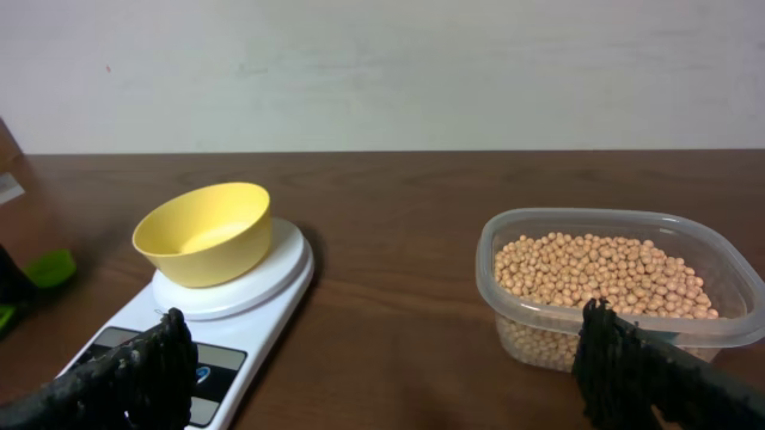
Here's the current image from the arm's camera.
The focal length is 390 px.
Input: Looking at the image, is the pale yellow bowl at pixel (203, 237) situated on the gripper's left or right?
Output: left
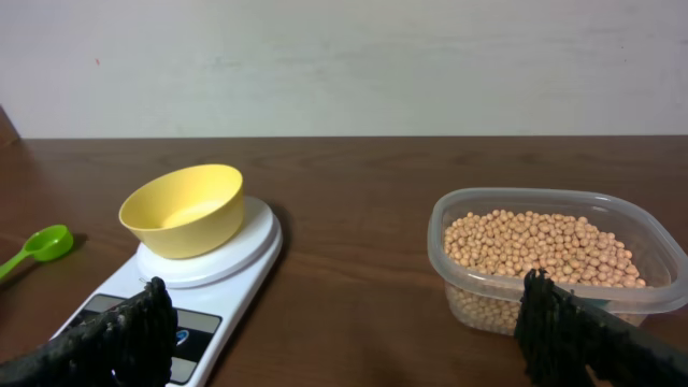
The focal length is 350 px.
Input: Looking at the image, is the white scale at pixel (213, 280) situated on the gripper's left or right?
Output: left
